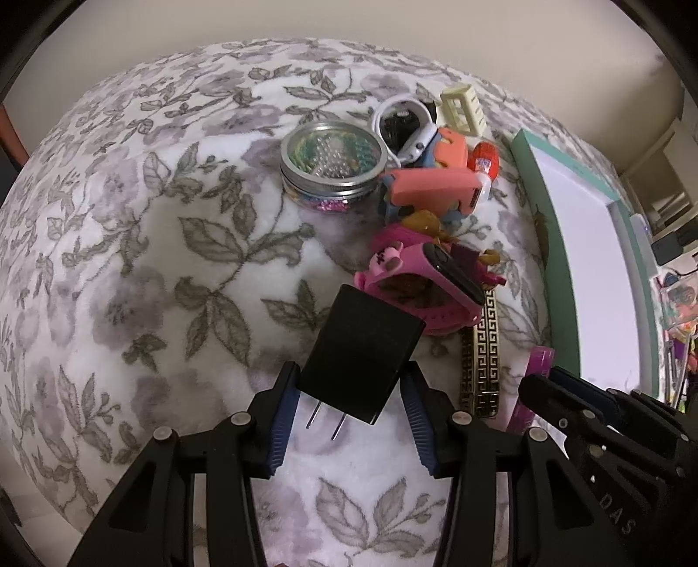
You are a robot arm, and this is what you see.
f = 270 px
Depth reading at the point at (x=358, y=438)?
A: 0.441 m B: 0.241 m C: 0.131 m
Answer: C
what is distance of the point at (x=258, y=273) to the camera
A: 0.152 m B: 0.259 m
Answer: A
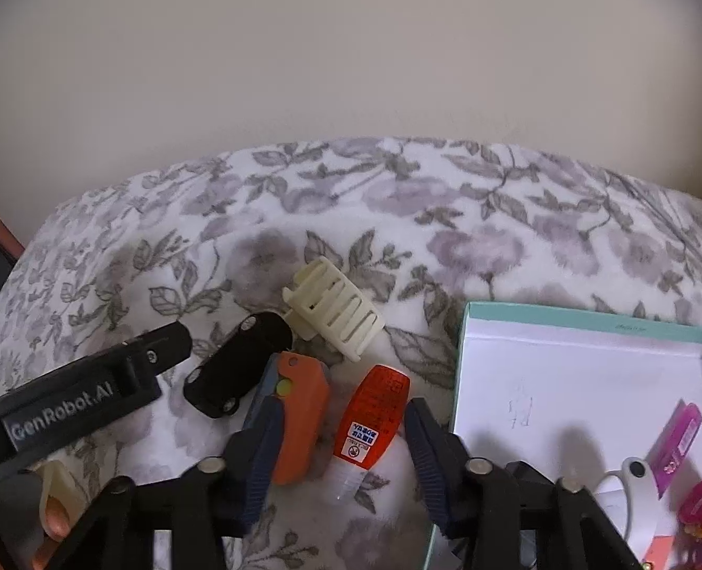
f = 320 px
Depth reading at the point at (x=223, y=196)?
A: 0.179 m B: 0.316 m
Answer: B
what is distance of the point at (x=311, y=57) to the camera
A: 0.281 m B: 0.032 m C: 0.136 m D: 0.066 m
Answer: A
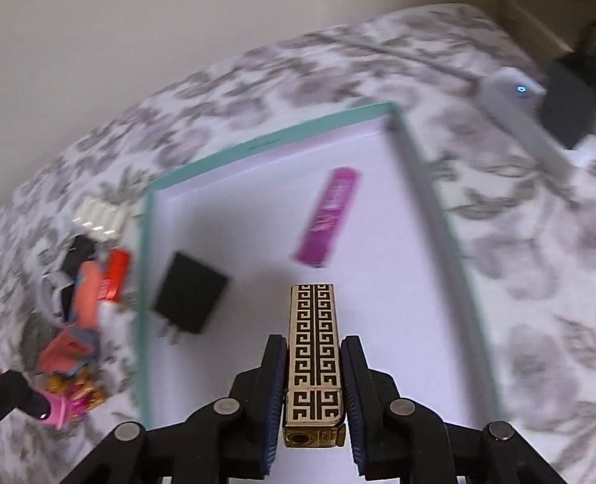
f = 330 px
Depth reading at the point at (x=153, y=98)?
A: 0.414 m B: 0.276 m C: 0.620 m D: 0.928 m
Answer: A
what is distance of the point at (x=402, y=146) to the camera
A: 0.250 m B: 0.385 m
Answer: A
